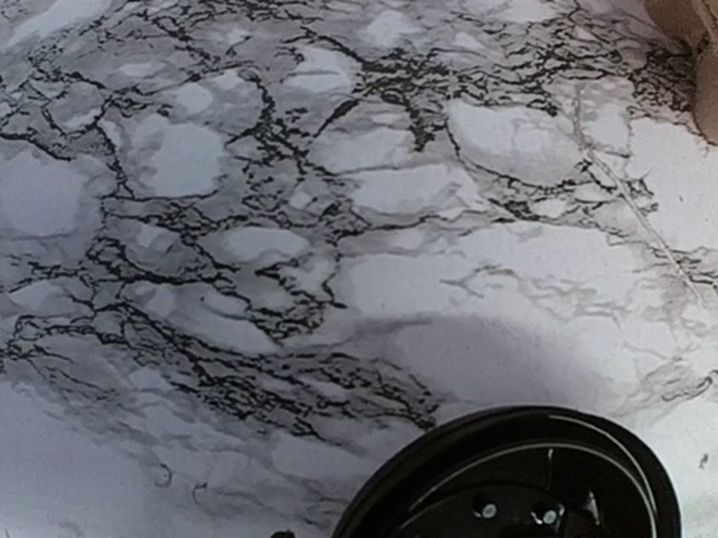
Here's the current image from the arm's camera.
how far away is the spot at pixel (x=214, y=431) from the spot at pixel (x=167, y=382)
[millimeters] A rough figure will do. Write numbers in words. seventeen millimetres
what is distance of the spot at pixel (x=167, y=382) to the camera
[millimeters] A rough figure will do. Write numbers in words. one hundred eighteen millimetres
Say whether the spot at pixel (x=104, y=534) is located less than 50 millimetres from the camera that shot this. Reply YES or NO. NO
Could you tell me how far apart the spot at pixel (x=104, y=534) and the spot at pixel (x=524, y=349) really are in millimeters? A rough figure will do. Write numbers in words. one hundred twenty-four millimetres
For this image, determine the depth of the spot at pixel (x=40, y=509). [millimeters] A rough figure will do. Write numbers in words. one hundred eleven millimetres
